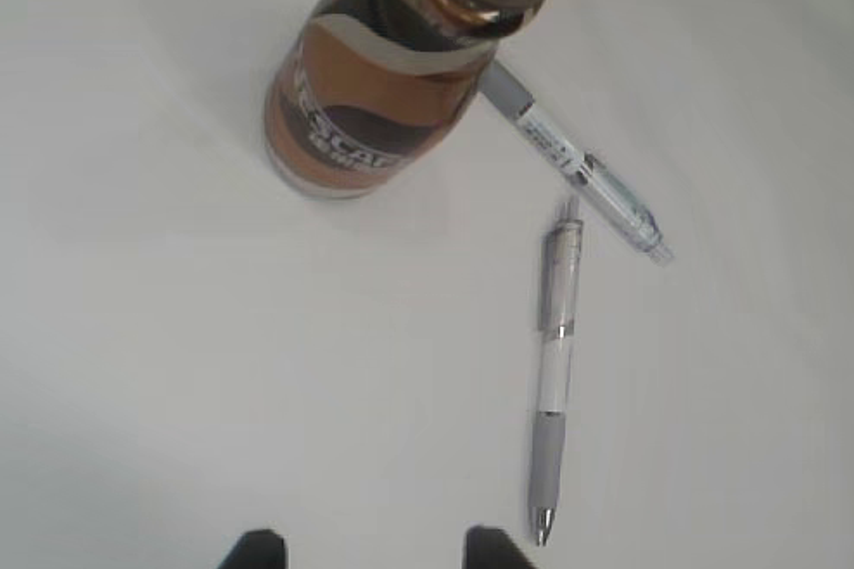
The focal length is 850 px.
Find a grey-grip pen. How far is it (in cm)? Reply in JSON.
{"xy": [564, 241], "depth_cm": 37.4}
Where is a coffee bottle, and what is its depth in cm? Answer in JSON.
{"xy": [377, 80], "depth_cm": 24.3}
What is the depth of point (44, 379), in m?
0.300
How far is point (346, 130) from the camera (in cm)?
26.7
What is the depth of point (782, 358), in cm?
41.0
